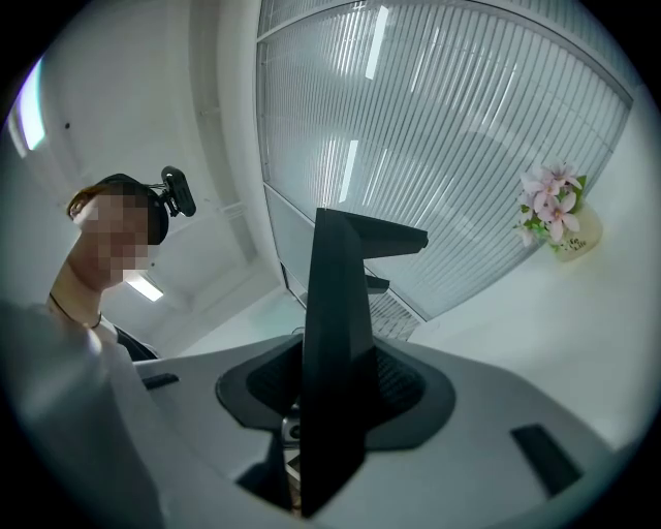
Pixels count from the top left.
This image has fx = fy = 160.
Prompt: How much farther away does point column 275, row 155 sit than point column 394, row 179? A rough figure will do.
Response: Roughly 442 mm.

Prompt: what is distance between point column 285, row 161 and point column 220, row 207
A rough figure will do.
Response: Somewhere around 1730 mm.

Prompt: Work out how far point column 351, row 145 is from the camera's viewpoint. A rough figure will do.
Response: Point column 351, row 145 sits about 525 mm away.

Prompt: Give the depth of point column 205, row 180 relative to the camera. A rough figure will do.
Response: Estimated at 1538 mm.

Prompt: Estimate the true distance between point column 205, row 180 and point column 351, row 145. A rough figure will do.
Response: roughly 2084 mm

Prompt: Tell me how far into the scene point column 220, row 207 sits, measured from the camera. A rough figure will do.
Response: Roughly 1937 mm from the viewpoint.

